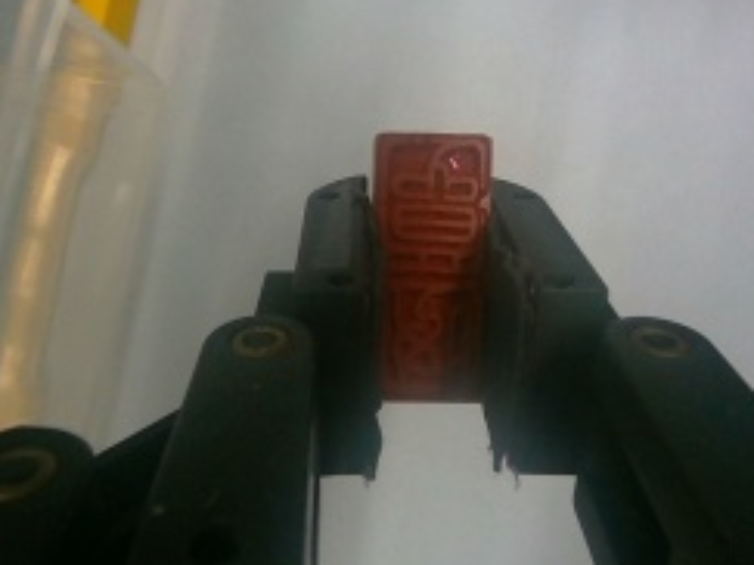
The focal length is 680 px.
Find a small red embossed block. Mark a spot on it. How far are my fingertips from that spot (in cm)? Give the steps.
Where the fingertips would meet: at (414, 259), depth: about 11.4 cm
Small red embossed block: at (432, 166), depth: about 8.7 cm
Ahead = object depth - fingertip depth = 8.7 - 11.4 = -2.7 cm
Right of the fingertips: about 0.0 cm
Down from the fingertips: about -1.4 cm
Distance = sqrt(ahead^2 + right^2 + down^2) = sqrt((-2.7)^2 + 0.0^2 + (-1.4)^2) = 3.0 cm
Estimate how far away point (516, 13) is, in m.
0.258
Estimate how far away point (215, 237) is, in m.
0.262
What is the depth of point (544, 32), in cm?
25.6
